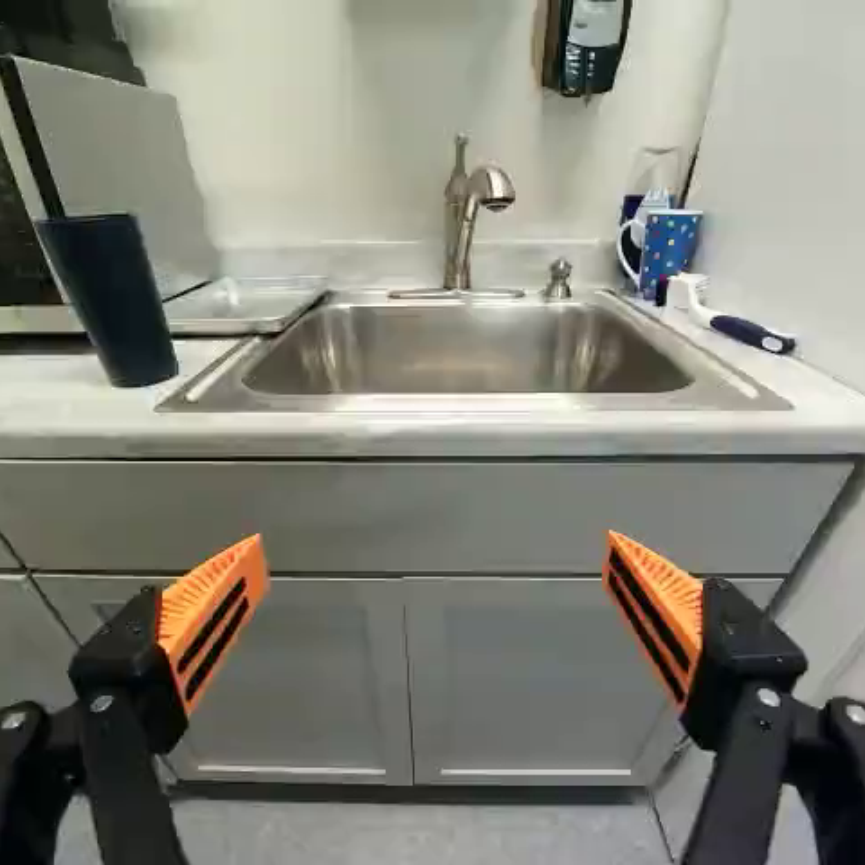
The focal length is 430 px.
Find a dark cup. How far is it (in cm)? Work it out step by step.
Location: (114, 305)
Endpoints: (84, 217), (137, 385)
Apparent span = sqrt((137 - 84)^2 + (385 - 217)^2) = 176 px
True span ≈ 16.9 cm
Depth = focal length * true span / apparent span = 430 * 16.9 / 176 = 41.3 cm
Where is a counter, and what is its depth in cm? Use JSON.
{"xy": [0, 408], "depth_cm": 45.0}
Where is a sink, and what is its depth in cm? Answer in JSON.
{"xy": [460, 402], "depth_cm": 43.6}
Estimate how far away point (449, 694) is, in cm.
59.5
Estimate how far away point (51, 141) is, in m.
0.477
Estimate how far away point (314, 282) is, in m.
0.880
